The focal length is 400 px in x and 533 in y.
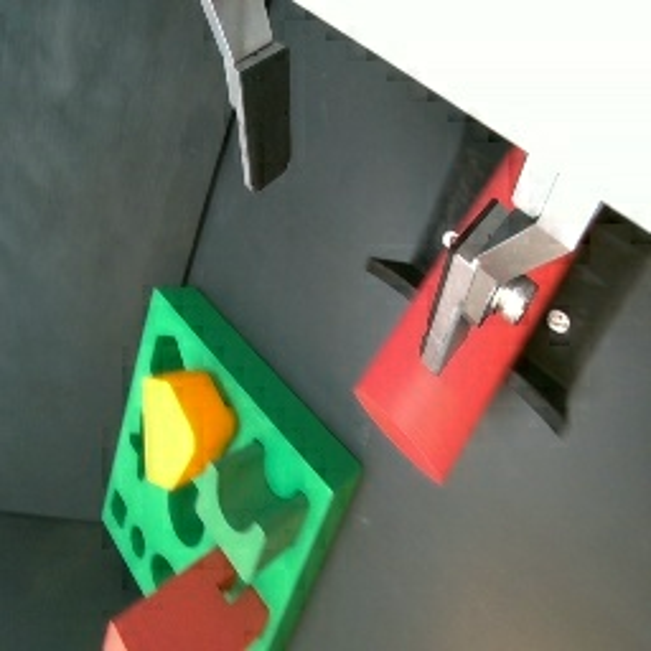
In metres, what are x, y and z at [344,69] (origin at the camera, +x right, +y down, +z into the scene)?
(0.021, -0.156, 0.319)

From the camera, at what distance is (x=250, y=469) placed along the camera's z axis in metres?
0.30

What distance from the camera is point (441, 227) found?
0.911 feet

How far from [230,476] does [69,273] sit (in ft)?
0.82

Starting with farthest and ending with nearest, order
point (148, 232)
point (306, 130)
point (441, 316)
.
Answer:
point (148, 232) > point (306, 130) > point (441, 316)

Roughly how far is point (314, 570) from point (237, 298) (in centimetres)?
20.1

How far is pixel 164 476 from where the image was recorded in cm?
30.9

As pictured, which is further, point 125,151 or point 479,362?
point 125,151

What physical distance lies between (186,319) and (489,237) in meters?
0.31

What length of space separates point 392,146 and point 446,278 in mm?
210

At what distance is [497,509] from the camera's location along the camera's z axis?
0.27m

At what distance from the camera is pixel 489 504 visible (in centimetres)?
27.6

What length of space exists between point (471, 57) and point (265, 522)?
24.3cm

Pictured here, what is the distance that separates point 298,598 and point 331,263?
0.22 meters

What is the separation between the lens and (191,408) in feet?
0.99

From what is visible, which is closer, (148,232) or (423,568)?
(423,568)

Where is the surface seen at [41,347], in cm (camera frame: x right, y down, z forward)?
(-29.4, 1.5, 41.9)

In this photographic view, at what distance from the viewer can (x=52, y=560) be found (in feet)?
1.54

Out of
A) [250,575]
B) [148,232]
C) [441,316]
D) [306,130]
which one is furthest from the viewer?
[148,232]

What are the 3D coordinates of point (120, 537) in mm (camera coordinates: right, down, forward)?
(-220, 175, 439)

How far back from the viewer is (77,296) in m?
0.41

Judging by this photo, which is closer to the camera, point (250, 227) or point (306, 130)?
point (306, 130)

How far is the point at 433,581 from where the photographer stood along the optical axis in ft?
0.98
